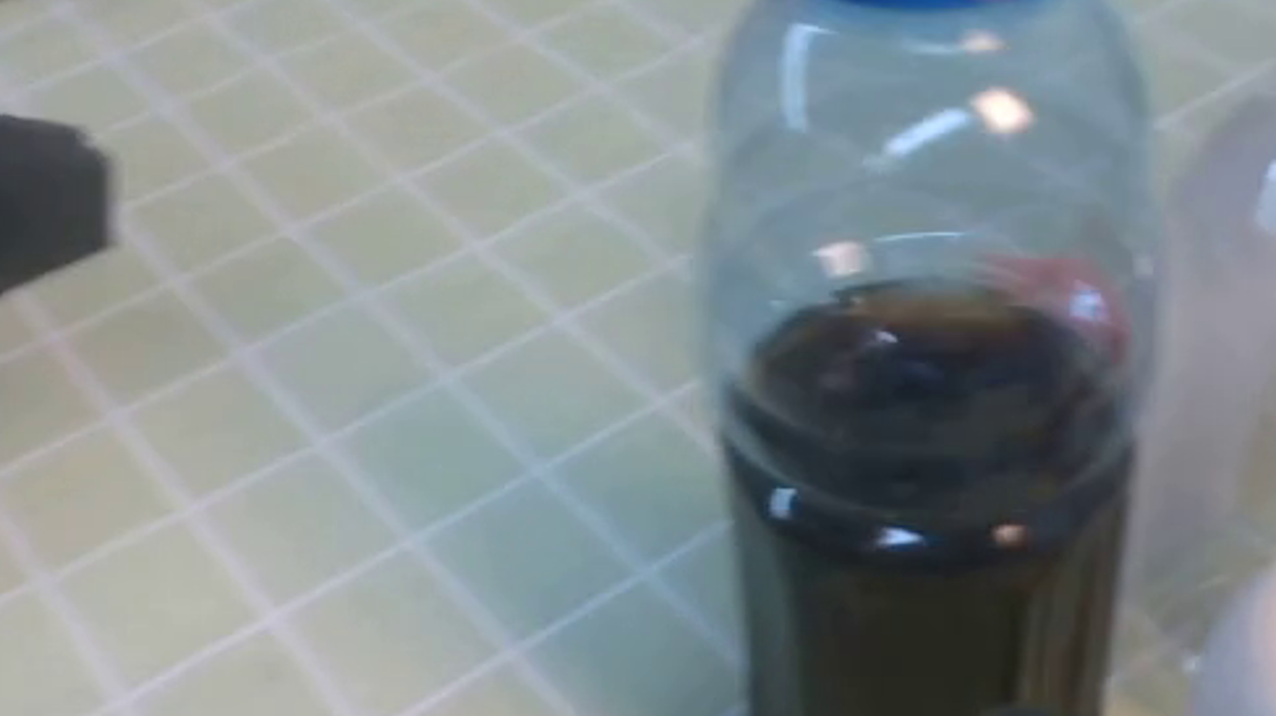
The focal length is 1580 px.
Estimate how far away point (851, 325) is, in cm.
22.9
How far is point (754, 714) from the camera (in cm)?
31.2
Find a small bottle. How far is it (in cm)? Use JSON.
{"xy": [929, 262], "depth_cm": 22.4}
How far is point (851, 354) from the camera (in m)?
0.23
